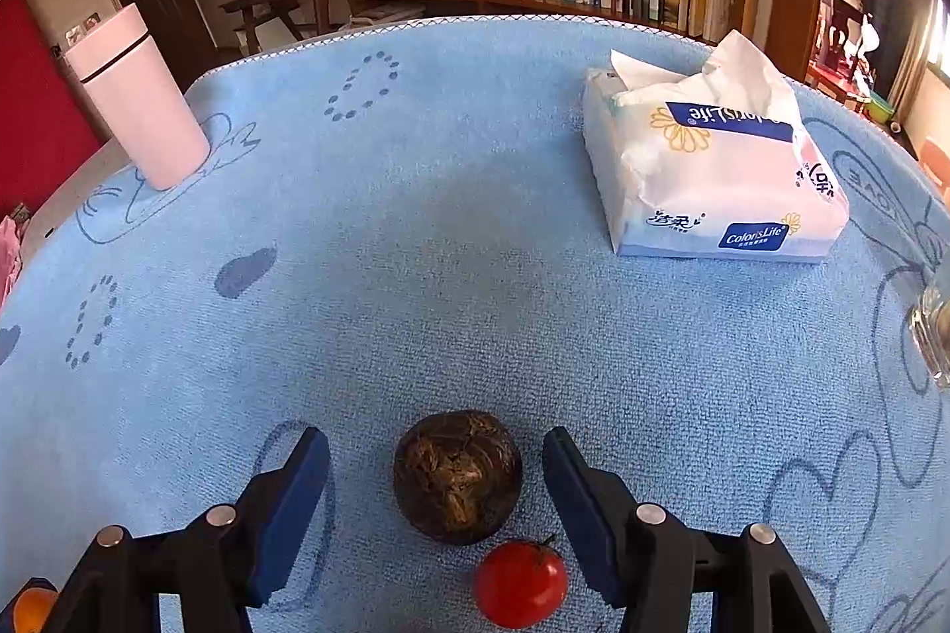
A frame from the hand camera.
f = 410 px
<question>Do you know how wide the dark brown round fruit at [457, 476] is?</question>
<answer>3.8 cm</answer>
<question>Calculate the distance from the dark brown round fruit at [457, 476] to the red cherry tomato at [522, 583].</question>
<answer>3.6 cm</answer>
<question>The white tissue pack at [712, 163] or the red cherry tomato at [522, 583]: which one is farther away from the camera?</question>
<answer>The white tissue pack</answer>
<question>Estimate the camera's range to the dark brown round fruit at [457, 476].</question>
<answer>10.8 cm</answer>
